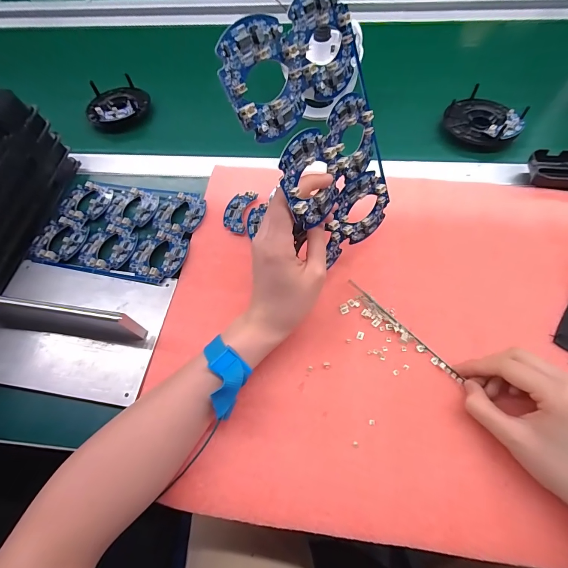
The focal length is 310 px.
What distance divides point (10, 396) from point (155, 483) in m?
0.187

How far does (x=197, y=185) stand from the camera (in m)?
0.433

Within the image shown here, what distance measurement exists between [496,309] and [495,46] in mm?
1449

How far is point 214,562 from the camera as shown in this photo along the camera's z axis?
0.413 metres

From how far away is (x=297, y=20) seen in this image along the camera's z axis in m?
0.207

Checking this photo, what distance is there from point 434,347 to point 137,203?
39.8 cm

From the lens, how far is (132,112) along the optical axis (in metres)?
0.490

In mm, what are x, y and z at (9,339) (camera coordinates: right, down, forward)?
(-293, 59, 331)

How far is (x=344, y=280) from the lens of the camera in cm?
34.3

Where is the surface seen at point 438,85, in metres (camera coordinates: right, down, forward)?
(0.666, -0.856, 1.340)

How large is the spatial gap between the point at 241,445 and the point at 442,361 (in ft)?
0.656

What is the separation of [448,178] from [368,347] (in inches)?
10.37

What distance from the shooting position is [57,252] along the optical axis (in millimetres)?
376

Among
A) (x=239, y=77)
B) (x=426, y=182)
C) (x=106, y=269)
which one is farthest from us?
(x=426, y=182)

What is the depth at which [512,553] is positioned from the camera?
9.23 inches

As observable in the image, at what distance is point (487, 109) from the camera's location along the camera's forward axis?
462 millimetres

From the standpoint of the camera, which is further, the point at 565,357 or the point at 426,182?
the point at 426,182

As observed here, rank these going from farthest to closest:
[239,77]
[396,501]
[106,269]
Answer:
[106,269] > [396,501] > [239,77]

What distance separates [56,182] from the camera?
1.405 feet

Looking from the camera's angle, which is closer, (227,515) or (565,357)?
(227,515)

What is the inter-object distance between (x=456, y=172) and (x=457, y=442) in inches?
13.24

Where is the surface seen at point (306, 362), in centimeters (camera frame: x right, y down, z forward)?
(2.2, 7.7, 30.3)

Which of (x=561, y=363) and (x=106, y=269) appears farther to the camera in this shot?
(x=106, y=269)
